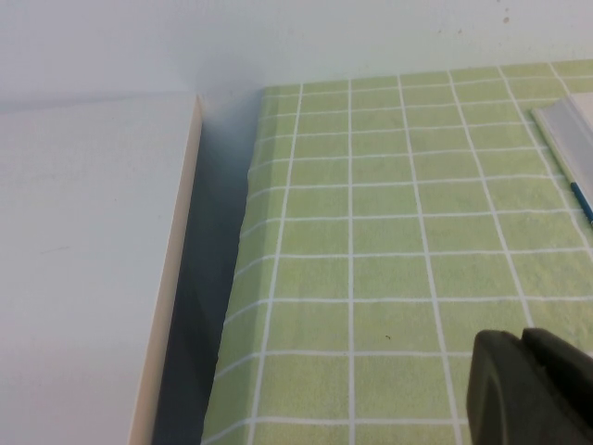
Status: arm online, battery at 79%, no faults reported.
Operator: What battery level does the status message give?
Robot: The battery level is 79%.
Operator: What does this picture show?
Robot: It shows a flat surface marked with a grid of pale lines, with a large plain panel to the left, part of another object at the right edge and a dark gripper tip in the lower right corner.
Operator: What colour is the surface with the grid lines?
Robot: It is light green.
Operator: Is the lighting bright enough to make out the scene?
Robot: Yes, the light is even and the scene is easy to make out.
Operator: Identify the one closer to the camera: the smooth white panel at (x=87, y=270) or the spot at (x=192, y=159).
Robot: the smooth white panel at (x=87, y=270)
